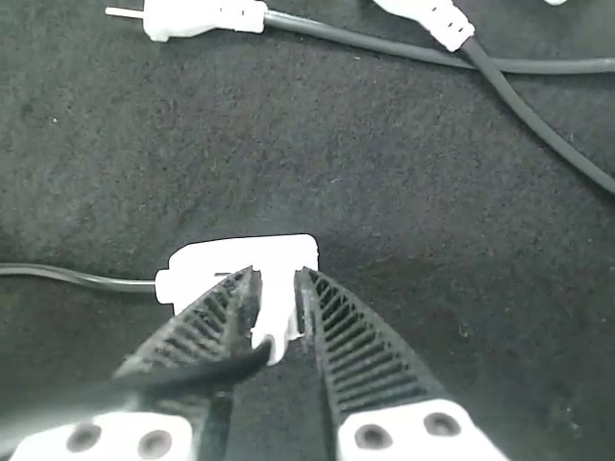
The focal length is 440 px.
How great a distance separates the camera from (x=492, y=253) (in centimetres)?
15.5

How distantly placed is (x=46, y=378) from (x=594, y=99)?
22.4 cm

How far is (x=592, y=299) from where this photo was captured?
0.155m

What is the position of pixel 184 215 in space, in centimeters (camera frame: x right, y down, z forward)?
(-4.3, -0.3, 16.0)

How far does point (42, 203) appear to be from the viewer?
16.3 centimetres

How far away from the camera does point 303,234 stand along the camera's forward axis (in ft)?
0.518

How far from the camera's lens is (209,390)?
86 millimetres

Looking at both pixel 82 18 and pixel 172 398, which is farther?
pixel 82 18

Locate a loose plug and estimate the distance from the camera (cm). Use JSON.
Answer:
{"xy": [187, 17], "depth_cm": 14.7}

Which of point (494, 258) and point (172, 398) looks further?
point (494, 258)

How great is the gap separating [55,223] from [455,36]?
156 millimetres

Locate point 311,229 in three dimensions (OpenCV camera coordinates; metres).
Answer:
(0.004, 0.002, 0.159)

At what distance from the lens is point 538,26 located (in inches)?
5.77

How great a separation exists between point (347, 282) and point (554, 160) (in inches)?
3.28

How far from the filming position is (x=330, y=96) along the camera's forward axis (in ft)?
0.504

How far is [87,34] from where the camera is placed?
15.6 cm

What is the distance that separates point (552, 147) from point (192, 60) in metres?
0.128
